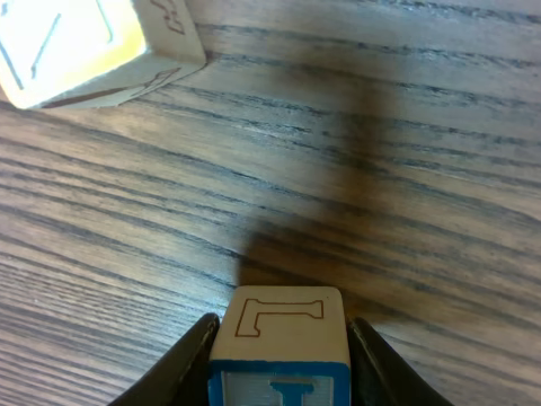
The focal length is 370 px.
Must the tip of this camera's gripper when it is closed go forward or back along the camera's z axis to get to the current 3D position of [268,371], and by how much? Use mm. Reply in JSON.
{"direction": "back", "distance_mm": 22}

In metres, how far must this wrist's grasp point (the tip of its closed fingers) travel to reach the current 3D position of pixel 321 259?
0.022

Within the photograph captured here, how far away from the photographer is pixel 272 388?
7.4cm

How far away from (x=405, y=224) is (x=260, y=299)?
42 millimetres

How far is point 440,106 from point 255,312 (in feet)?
0.214

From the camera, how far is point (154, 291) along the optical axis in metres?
0.110

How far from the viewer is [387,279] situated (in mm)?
96

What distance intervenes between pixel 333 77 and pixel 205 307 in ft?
0.239

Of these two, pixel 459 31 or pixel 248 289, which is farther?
pixel 248 289

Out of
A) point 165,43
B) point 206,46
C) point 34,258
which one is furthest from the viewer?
point 34,258

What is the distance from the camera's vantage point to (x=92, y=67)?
62 millimetres

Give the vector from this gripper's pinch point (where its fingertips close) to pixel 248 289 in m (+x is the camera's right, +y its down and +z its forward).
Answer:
(-0.009, -0.011, 0.005)

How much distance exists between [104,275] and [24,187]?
0.034 meters

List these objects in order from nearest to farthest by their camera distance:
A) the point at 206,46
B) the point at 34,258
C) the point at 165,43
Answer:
the point at 165,43 → the point at 206,46 → the point at 34,258

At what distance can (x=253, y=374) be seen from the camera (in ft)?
0.242

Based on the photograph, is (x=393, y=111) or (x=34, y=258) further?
(x=34, y=258)

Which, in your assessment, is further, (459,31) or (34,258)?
(34,258)

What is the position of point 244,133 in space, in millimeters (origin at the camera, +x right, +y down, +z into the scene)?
(-7, -17, 92)

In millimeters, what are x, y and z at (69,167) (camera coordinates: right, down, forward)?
(-56, -10, 103)

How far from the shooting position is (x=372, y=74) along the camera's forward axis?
3.27 inches

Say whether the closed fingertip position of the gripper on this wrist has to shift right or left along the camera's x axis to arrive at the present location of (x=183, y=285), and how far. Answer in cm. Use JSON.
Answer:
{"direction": "left", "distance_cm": 2.8}

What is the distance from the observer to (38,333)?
0.123 m

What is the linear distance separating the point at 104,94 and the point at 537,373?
129 millimetres

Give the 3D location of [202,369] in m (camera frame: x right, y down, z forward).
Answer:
(-0.014, 0.034, 0.074)

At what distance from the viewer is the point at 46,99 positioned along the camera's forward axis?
66mm

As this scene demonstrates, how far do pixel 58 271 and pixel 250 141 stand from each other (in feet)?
0.243

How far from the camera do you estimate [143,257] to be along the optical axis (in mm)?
107
